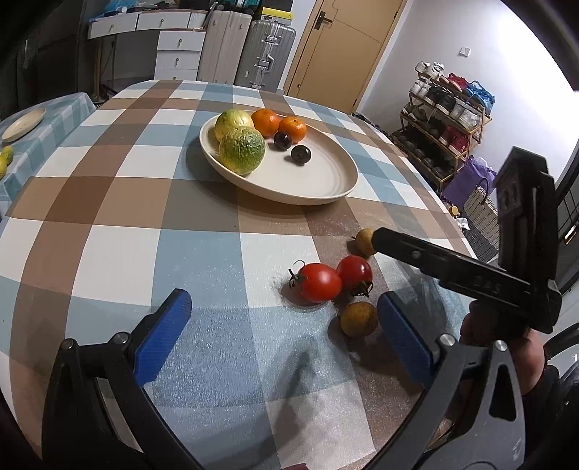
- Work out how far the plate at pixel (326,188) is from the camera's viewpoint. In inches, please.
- about 12.5 in
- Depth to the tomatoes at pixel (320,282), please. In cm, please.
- about 17.9 cm
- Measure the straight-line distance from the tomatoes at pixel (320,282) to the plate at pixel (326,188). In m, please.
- about 0.175 m
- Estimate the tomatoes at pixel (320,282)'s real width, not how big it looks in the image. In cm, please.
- about 4.8 cm
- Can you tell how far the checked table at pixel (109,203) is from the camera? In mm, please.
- about 191 mm
